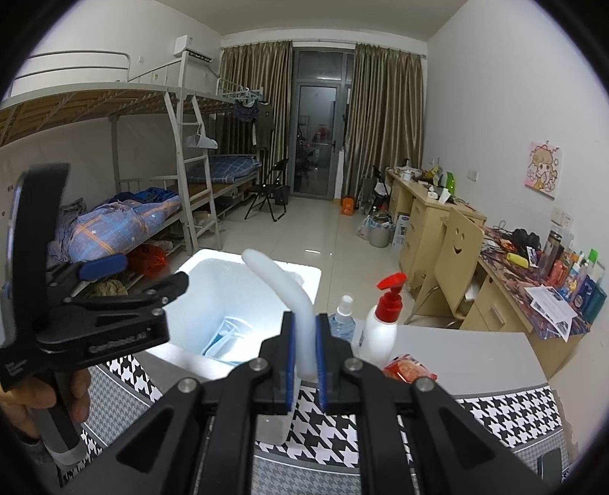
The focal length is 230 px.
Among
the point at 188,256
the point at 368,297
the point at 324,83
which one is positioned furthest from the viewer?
the point at 324,83

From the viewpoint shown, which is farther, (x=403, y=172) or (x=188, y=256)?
(x=403, y=172)

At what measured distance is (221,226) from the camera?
8.659 feet

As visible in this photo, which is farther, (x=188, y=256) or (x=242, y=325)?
(x=188, y=256)

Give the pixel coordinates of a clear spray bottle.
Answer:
(343, 316)

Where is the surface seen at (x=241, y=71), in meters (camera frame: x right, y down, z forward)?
(-1.048, -3.088, 2.801)

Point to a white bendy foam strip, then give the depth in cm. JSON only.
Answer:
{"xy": [282, 289], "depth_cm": 13.2}

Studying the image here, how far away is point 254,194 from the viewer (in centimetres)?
350.9

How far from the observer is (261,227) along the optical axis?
8.904 feet

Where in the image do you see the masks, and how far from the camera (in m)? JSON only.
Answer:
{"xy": [228, 335], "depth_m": 0.339}

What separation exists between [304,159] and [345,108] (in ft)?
3.620

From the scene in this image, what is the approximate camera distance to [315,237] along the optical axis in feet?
8.341

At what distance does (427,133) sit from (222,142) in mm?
3273

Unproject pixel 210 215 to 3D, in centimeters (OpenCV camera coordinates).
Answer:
(-90.7, -42.4, 208.7)

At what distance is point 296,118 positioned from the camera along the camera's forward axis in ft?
10.729

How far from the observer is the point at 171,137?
7.896 feet

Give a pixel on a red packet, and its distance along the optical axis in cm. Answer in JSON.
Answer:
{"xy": [407, 369], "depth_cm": 31.2}

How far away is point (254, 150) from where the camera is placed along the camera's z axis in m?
3.400

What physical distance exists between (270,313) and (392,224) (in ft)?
7.582

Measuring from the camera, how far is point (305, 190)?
12.761 ft

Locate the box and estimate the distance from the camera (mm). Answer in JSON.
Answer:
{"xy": [213, 281], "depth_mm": 306}

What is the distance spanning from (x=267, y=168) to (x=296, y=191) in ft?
2.169
